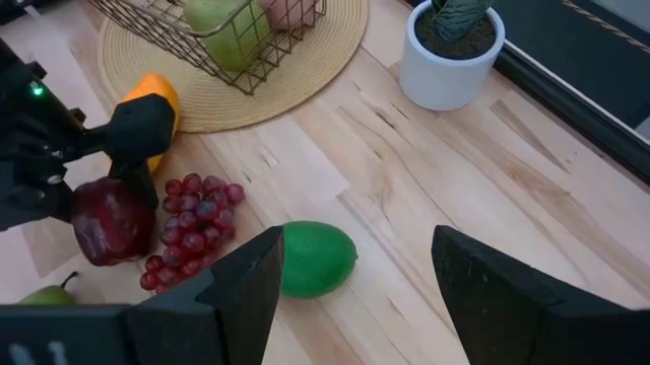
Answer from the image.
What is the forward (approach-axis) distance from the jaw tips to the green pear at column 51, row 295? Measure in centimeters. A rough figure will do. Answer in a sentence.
In the pointing direction, the distance still to close between the jaws and the green pear at column 51, row 295 is 14cm.
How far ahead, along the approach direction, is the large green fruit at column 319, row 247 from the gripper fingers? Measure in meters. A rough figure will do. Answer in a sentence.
Projected onto the approach axis, the distance from the fingertips to the large green fruit at column 319, row 247 comes to 0.13m.
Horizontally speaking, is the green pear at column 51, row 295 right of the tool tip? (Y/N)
N
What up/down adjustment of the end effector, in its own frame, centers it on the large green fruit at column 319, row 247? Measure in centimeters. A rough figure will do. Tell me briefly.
The gripper should go 8cm down.
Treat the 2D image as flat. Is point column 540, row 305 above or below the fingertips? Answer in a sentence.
Point column 540, row 305 appears below the fingertips in the 2D image.
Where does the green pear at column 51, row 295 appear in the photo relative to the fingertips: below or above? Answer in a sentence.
The green pear at column 51, row 295 appears below the fingertips in the photo.
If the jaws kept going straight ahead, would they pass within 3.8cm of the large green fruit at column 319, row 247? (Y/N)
N
